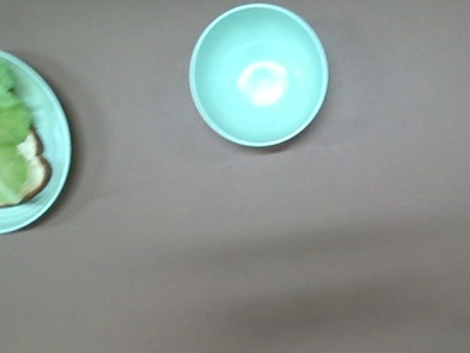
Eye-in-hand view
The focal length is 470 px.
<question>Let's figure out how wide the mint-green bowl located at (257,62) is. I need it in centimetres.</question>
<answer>roughly 13.6 centimetres</answer>
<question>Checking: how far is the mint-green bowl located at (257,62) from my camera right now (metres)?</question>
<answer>roughly 0.488 metres</answer>
